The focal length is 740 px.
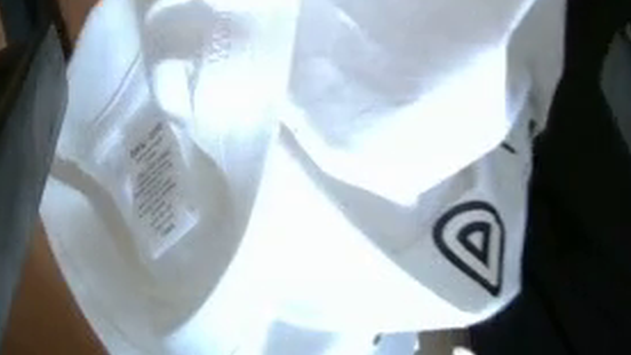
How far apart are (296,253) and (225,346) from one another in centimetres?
4.5

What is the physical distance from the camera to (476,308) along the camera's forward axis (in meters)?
0.26

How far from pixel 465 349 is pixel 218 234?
0.16m

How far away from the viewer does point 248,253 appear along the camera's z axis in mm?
228

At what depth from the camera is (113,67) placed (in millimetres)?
222

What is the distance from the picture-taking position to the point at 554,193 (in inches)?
14.35

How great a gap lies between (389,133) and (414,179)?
23 mm

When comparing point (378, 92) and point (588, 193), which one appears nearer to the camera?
point (378, 92)

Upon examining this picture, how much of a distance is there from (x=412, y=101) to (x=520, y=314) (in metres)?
0.15

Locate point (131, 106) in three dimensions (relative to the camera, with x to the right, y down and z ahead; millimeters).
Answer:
(-56, -22, 222)

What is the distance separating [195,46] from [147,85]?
0.02 metres

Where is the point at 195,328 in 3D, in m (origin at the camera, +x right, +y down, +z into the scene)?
(-0.039, 0.048, 0.245)

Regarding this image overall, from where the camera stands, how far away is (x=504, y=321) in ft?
1.10

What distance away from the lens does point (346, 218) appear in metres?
0.23

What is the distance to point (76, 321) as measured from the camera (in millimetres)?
699

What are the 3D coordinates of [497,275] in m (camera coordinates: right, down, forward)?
(0.065, 0.035, 0.275)

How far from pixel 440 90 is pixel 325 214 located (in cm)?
5.1

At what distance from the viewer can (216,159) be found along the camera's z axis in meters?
0.22

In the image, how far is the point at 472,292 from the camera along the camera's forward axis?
0.856 feet

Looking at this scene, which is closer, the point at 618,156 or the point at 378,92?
the point at 378,92

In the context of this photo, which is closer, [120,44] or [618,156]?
[120,44]
